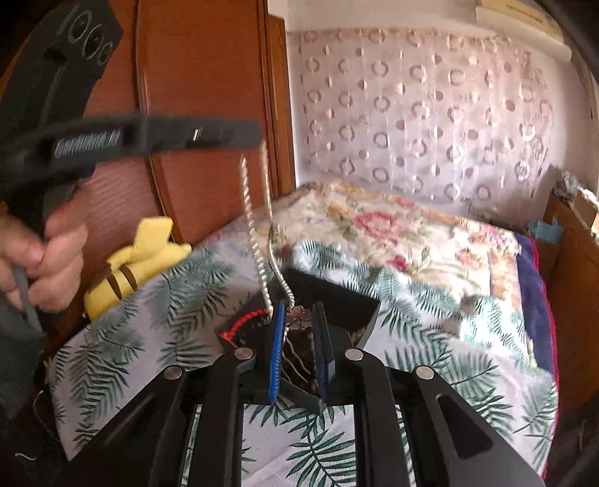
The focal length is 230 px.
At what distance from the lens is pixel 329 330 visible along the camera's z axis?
9.8cm

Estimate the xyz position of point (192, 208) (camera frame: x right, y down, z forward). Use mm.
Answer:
(-469, -196, 934)

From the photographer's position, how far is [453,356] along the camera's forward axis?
21.0 cm

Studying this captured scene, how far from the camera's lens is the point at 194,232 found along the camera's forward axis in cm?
97.5

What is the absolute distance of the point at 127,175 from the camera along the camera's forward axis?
0.655 m

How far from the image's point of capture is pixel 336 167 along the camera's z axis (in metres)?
2.057

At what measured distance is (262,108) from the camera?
1.070m

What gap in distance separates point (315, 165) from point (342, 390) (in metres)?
2.291

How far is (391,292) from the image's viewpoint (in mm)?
649

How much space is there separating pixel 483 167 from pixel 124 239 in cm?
227.7

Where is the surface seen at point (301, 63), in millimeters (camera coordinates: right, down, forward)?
(24, -1769, 1618)

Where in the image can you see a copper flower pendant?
(298,317)

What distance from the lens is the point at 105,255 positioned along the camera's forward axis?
2.170 ft

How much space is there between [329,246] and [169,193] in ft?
2.226

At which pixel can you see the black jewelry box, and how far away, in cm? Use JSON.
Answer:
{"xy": [333, 296], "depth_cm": 26.1}

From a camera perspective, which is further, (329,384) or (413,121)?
(413,121)

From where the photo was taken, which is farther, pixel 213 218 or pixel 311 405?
pixel 213 218

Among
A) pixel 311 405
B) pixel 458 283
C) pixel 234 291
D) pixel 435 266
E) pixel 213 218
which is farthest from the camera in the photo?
pixel 213 218

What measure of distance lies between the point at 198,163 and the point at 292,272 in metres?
0.849
